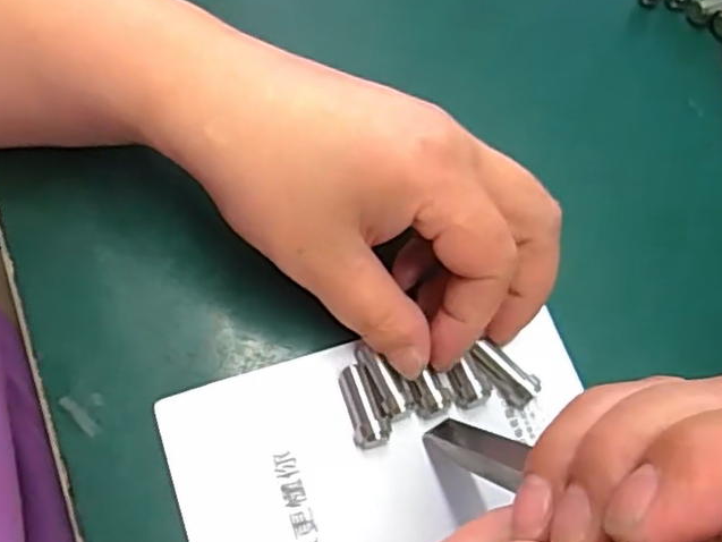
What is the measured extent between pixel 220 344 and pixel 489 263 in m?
0.096

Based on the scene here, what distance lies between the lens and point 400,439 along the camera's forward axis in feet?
0.829

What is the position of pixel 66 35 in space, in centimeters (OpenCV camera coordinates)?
(-8.5, -6.8, 22.6)

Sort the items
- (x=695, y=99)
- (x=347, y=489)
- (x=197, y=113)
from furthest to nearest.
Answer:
1. (x=695, y=99)
2. (x=347, y=489)
3. (x=197, y=113)

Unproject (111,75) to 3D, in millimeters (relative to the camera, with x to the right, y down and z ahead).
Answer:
(-71, -56, 222)

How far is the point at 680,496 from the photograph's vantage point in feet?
0.403

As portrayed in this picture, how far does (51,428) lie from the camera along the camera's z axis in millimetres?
249

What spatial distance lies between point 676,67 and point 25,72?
253 mm

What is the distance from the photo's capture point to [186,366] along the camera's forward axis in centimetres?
25.8

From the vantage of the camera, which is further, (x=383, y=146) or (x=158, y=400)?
(x=158, y=400)

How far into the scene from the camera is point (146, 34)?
0.224m

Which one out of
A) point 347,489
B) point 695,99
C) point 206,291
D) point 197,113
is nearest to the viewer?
point 197,113

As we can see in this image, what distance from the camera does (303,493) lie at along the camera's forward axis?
0.795ft

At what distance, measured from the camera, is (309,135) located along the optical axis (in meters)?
0.216

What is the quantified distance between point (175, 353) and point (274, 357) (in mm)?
34

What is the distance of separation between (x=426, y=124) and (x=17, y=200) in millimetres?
155

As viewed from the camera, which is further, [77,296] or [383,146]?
[77,296]

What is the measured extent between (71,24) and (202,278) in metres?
0.092

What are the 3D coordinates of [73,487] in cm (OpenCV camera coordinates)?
(-9.1, 6.9, 24.1)

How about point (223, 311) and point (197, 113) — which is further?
point (223, 311)

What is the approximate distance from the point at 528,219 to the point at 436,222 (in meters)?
0.036

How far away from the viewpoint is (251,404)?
0.252 metres

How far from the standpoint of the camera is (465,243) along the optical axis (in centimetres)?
22.4
